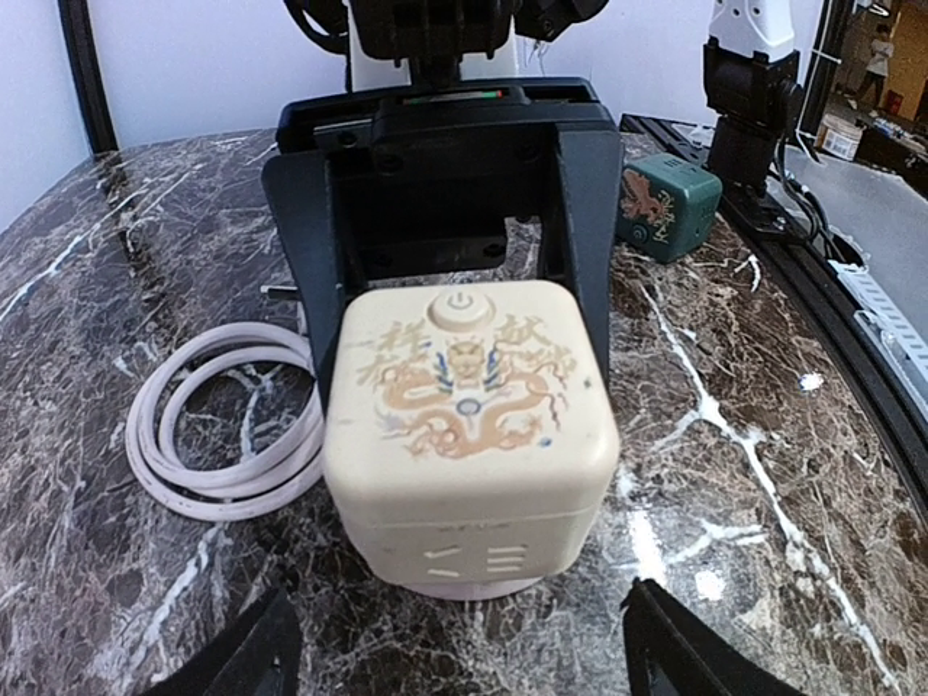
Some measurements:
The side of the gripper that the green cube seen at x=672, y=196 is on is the right.
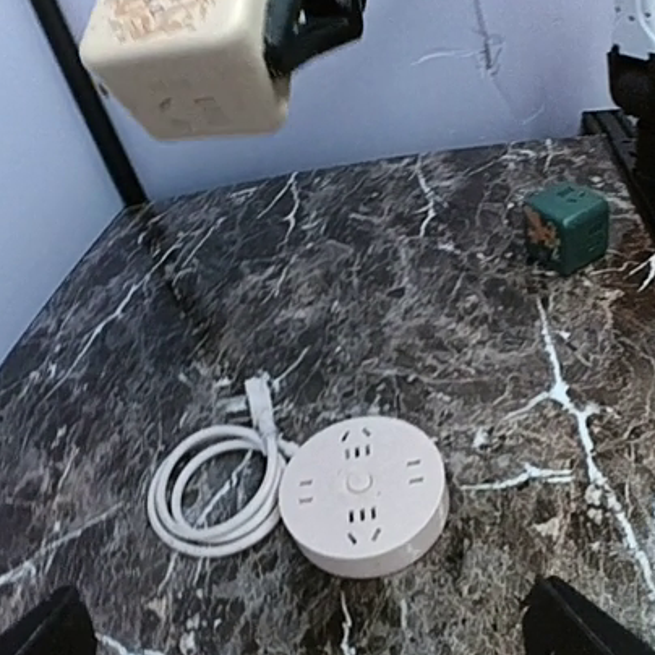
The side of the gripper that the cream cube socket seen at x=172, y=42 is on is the left.
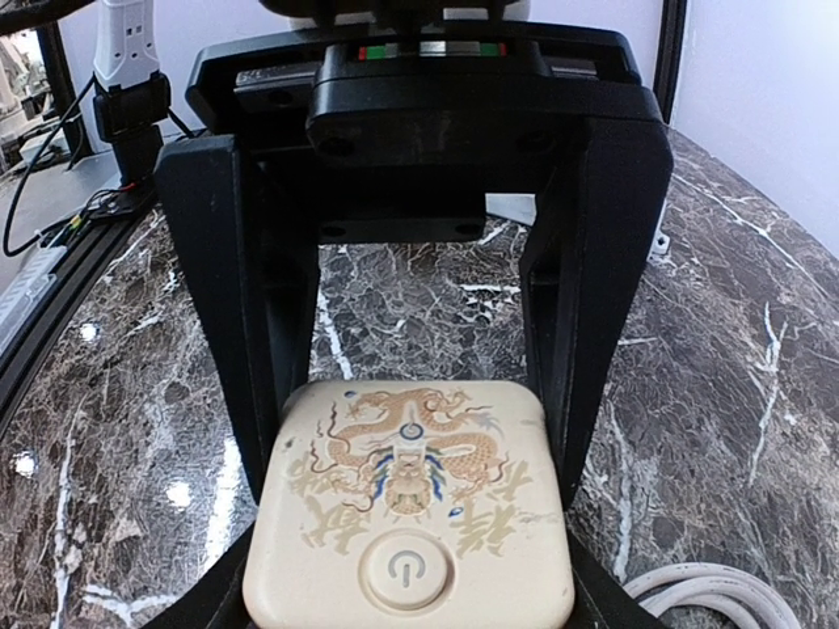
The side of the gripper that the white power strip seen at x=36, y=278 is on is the left.
